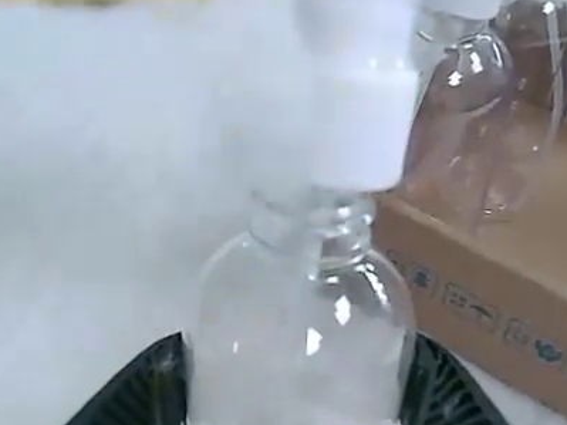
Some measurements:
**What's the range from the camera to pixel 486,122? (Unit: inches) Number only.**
7.3

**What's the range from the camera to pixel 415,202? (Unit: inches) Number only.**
8.2

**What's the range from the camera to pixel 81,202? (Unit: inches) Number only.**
11.3

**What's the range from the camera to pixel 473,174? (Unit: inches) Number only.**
8.1

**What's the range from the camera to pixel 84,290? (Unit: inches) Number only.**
9.9

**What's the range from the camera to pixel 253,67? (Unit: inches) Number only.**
14.0

